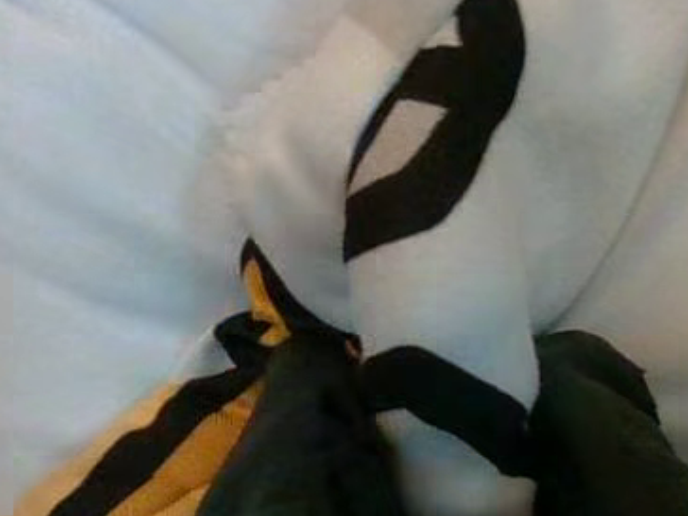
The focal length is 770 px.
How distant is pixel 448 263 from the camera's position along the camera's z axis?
0.069 meters

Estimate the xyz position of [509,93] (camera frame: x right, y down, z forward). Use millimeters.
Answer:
(16, -16, 74)

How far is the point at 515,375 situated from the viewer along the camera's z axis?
69 millimetres

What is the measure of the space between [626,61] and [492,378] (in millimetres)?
37

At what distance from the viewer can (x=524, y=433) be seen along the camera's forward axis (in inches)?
2.70

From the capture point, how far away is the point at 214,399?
0.329ft

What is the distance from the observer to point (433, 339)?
6.8 centimetres

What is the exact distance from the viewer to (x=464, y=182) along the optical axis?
0.070 meters

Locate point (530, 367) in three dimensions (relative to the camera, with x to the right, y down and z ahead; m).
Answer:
(0.017, 0.010, 0.070)

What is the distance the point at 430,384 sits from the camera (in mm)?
67

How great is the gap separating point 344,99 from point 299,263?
1.7 cm

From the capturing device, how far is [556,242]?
81 millimetres

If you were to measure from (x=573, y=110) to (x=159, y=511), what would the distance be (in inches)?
2.75

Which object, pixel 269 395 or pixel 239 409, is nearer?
pixel 269 395

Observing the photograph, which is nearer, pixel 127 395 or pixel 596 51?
pixel 596 51

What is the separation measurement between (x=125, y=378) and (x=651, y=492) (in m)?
0.074

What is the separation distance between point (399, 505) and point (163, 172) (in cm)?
5.8

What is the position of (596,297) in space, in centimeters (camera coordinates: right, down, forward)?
(3.0, 0.5, 9.0)

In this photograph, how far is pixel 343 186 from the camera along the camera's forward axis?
0.075m

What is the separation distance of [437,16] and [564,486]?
48mm

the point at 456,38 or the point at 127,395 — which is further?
the point at 127,395
